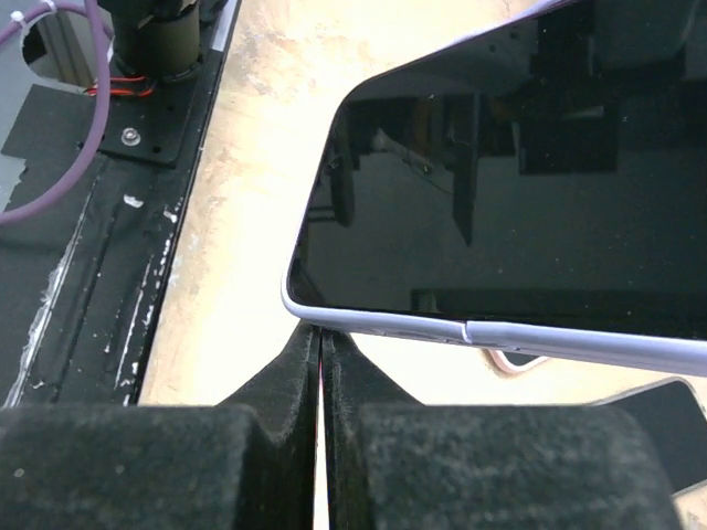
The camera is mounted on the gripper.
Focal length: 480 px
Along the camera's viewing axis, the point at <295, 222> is 36.5 cm out.
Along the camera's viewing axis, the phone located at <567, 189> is 9.4 cm out.
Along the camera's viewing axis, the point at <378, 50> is 46.7 cm out.
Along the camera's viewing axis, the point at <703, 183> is 8.1 cm out.
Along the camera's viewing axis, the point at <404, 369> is 33.9 cm out.
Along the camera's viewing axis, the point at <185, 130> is 36.3 cm out.
